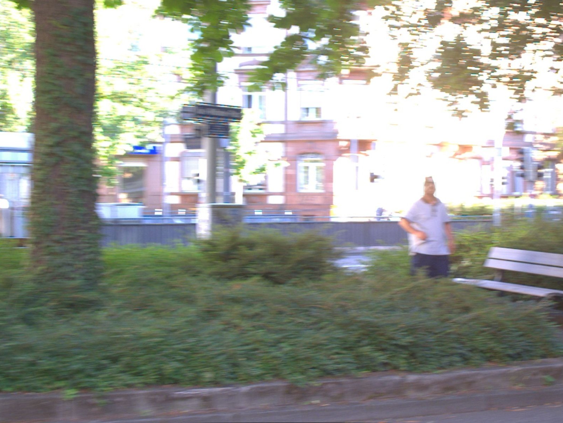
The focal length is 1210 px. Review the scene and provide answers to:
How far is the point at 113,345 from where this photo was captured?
28.6 ft

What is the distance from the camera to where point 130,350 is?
866 cm

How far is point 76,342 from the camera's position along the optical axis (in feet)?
28.7

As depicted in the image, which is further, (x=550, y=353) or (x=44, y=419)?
(x=550, y=353)

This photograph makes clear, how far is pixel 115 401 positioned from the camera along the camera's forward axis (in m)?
8.10

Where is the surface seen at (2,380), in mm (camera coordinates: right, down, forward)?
(-1890, 1138, 8176)

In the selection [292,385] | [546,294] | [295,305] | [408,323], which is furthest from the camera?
[546,294]

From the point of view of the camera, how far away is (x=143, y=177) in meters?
73.2

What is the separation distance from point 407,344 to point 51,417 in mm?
2810

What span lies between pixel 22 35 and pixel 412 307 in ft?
128

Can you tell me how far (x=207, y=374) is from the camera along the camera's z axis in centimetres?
856

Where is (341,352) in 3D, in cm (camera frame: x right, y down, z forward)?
(45, 105, 908)

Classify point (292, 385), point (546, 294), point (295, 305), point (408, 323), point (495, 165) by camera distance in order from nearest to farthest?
point (292, 385)
point (408, 323)
point (295, 305)
point (546, 294)
point (495, 165)

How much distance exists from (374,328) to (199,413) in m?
1.77

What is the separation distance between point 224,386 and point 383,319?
1563 millimetres

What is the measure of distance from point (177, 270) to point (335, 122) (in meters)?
49.6

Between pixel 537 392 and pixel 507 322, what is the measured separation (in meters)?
0.80

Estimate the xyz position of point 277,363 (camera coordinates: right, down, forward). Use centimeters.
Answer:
(-3, 112, 891)

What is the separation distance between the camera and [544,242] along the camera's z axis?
14972mm

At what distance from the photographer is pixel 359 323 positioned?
950cm

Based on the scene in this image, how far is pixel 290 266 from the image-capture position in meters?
12.9

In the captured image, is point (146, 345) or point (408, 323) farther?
point (408, 323)

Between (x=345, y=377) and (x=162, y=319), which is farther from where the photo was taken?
(x=162, y=319)
